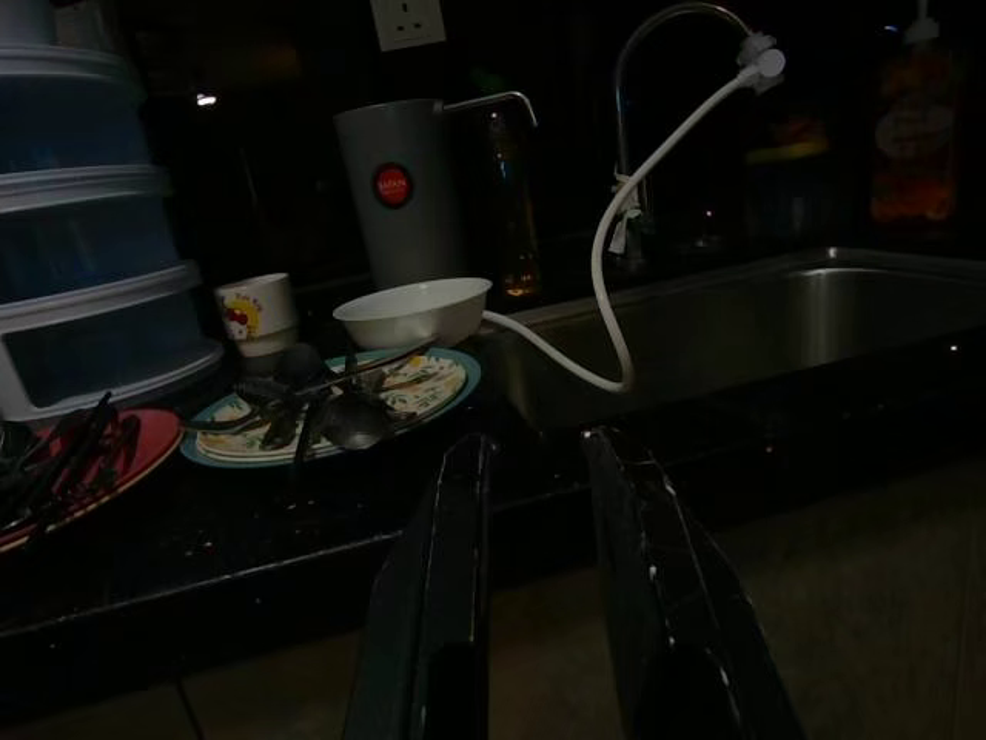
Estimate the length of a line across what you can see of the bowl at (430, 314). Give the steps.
Physical size ≈ 13.1 cm
Endpoints: (342, 323), (483, 309)
Apparent size = sqrt((483 - 342)^2 + (323 - 309)^2) = 142 px
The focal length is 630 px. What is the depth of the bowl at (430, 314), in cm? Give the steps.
Depth = focal length * physical size / apparent size = 630 * 13.1 / 142 = 58.1 cm
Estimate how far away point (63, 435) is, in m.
0.474
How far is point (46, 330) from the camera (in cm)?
60.4
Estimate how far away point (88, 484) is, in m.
0.388
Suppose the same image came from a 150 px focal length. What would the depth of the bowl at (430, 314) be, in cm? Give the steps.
Depth = focal length * physical size / apparent size = 150 * 13.1 / 142 = 13.8 cm
